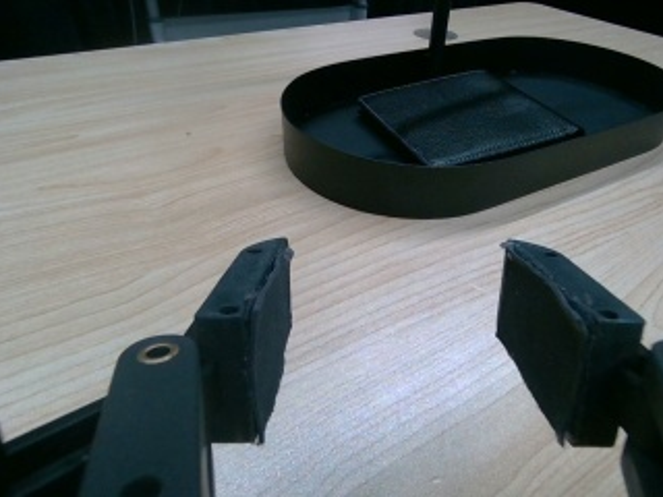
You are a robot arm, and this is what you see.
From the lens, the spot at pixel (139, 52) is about 42.3cm away.
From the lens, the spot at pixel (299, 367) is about 16.2cm away.
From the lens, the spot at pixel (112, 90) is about 35.2cm away.
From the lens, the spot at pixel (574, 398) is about 7.2cm away.
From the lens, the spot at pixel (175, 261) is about 20.3cm away.
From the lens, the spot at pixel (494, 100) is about 29.5cm away.
